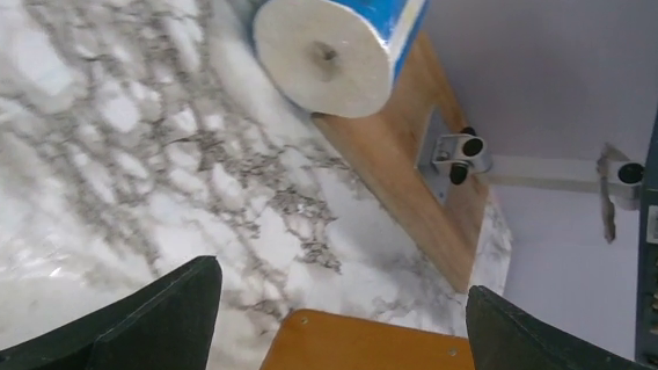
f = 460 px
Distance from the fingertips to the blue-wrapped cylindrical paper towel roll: 220mm.
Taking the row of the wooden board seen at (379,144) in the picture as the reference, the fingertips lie below it.
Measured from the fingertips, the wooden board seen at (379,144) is 360mm away.
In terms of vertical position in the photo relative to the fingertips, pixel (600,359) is further down.
